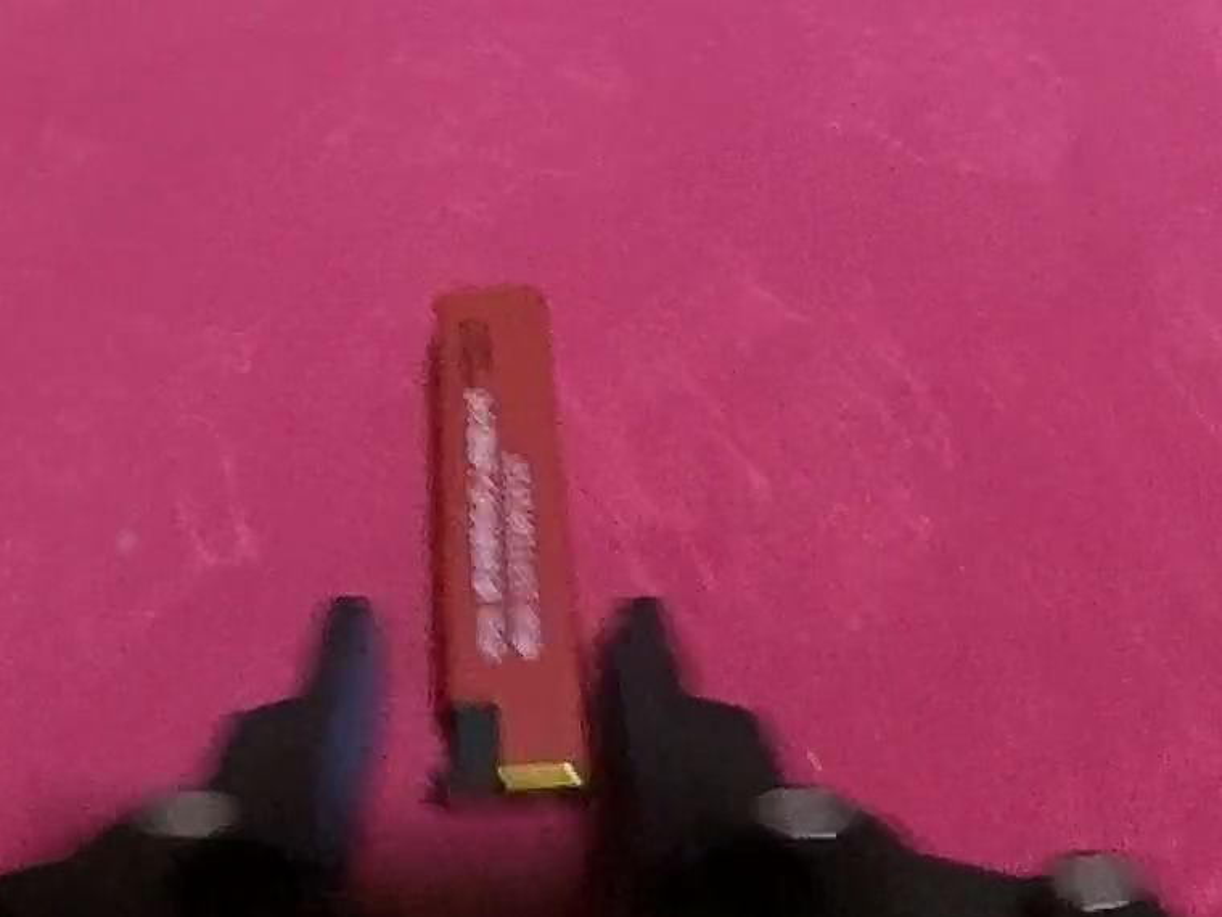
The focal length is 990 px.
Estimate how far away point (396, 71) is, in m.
0.223
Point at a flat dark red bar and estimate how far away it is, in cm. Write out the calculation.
Pixel: (504, 520)
Edge pixels: (430, 544), (570, 537)
Size in pixels = √((570 − 430)² + (544 − 537)²) = 140 px
Actual size ≈ 1.8 cm
Distance = focal length × actual size / size in pixels = 990 × 1.8 / 140 = 12.7 cm
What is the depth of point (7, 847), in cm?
11.8
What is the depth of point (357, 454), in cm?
15.6
